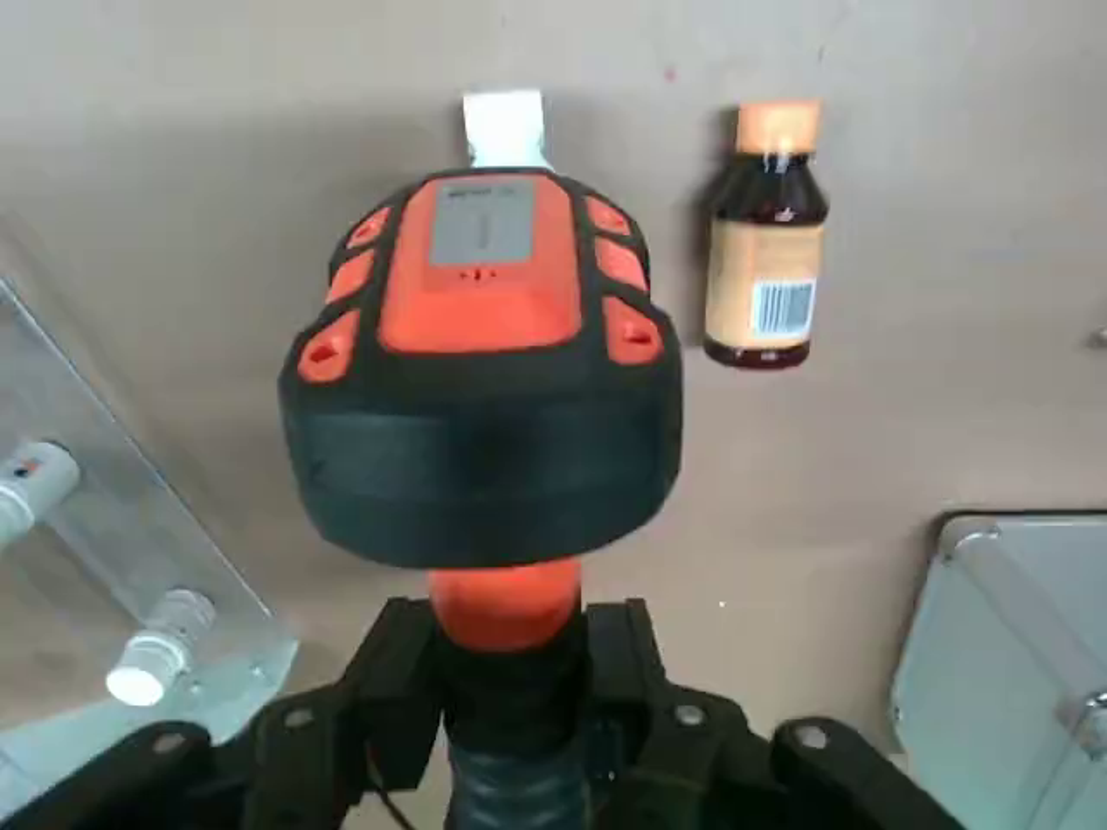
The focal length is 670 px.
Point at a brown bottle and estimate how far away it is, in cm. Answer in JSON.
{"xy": [770, 208], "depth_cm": 24.5}
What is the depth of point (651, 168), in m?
0.27
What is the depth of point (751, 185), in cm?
24.8
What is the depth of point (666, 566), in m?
0.37
